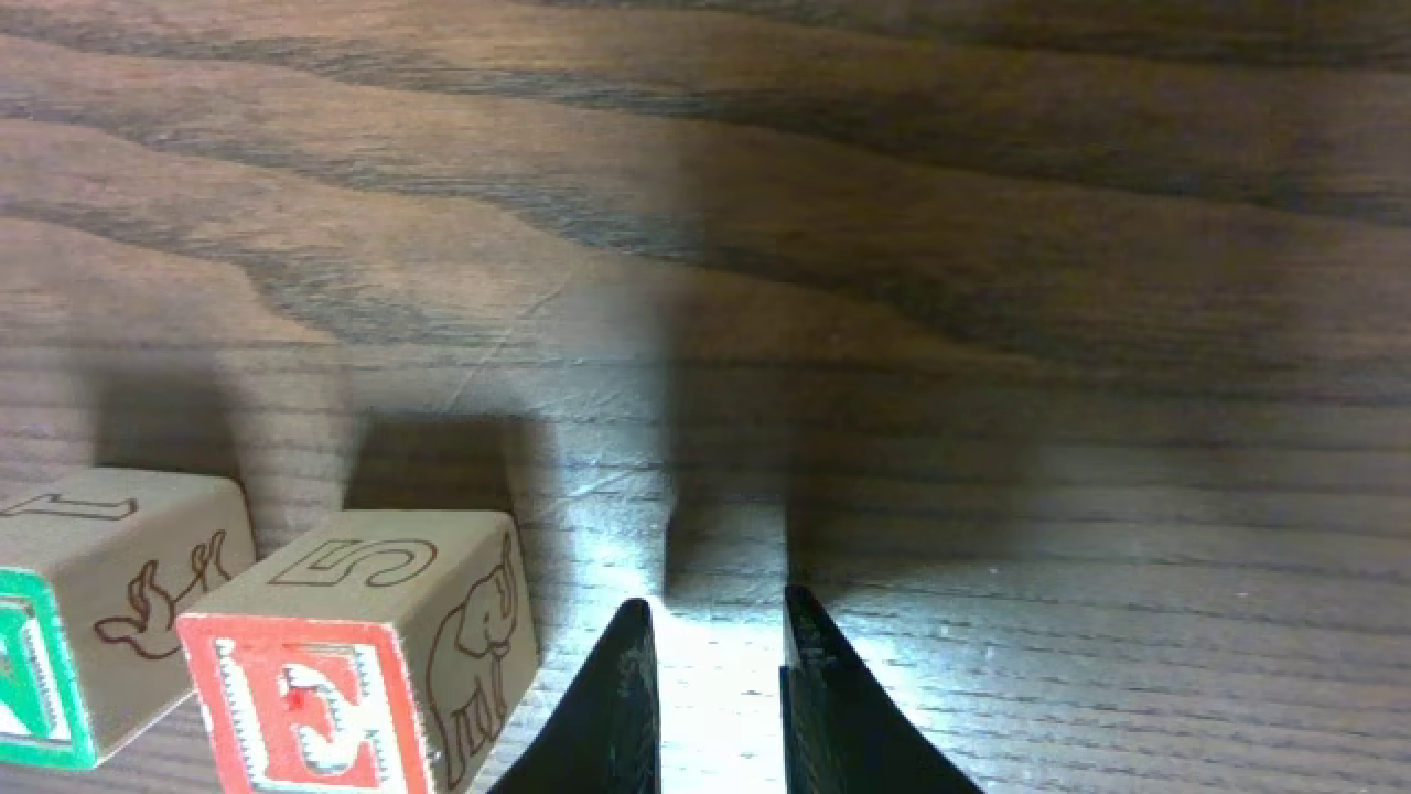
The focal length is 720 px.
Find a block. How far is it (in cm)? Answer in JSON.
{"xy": [124, 539], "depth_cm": 9.6}
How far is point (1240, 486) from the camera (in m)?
0.087
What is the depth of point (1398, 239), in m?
0.078
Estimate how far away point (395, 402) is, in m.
0.106
